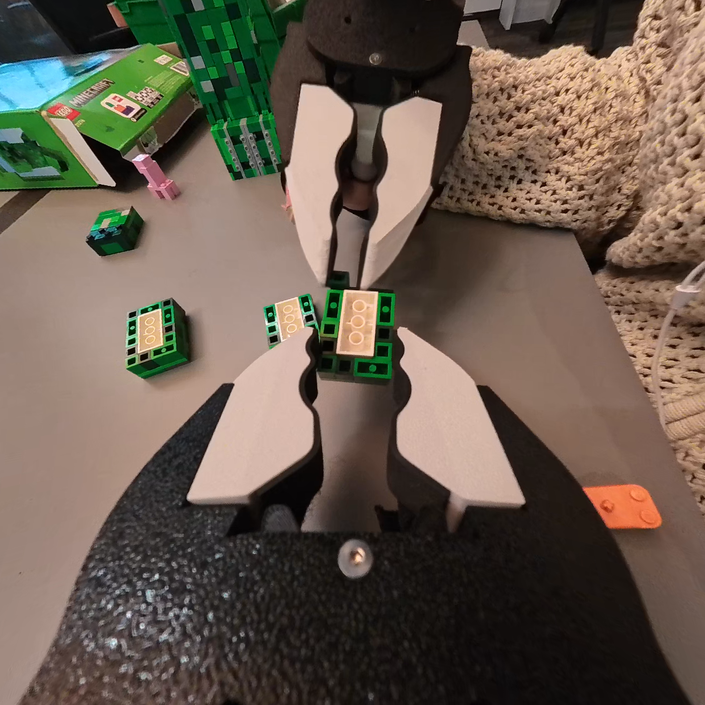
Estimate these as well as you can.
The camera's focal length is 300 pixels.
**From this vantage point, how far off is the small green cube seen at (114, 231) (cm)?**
The depth is 26.9 cm.

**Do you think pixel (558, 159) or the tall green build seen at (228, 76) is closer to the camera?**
Pixel (558, 159) is nearer the lens.

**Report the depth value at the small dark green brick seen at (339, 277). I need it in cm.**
Its depth is about 14.6 cm.

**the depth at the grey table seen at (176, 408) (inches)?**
Depth: 7.2 in.

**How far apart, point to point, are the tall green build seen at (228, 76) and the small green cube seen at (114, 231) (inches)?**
Best guess: 6.9 in.

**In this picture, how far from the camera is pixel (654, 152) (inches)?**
6.1 in or so.

